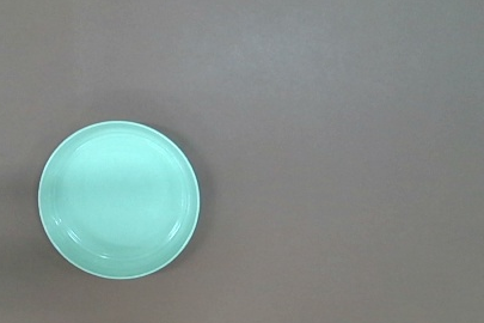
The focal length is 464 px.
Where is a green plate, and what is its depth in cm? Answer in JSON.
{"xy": [119, 200], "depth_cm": 58.9}
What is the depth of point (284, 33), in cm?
55.6
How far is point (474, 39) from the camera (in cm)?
55.5
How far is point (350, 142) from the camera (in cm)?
57.8
